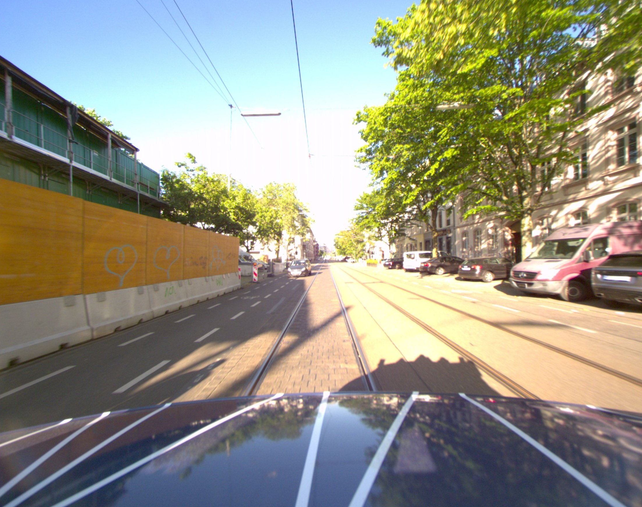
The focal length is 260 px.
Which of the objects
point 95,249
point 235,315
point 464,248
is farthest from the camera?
point 464,248

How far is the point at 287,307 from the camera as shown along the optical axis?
30.6ft

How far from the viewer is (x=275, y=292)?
13688mm

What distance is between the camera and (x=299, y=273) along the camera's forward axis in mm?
22356

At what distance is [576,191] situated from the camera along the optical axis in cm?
1450

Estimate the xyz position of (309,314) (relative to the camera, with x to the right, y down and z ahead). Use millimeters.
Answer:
(-340, 1845, 7973)

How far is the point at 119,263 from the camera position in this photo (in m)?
6.71

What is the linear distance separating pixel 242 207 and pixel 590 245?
1997 cm

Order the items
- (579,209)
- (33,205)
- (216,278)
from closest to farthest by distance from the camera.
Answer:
(33,205)
(216,278)
(579,209)

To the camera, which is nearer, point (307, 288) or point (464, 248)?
point (307, 288)

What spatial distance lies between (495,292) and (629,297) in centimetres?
537

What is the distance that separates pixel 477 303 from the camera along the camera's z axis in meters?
8.79

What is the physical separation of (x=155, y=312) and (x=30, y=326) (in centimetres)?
334

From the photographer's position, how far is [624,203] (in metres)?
12.3

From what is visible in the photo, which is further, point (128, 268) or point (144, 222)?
point (144, 222)

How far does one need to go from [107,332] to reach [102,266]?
1541 mm

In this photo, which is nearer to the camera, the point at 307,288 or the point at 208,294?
the point at 208,294

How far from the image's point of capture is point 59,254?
5.24 m

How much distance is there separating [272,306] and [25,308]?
6218mm

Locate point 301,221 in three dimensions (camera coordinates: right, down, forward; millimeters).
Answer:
(-5246, -8430, 70207)

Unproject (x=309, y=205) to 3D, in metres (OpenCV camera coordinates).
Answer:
(-2.82, -12.31, 68.79)

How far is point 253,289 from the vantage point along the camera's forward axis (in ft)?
52.5

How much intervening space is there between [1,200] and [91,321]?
9.06 ft
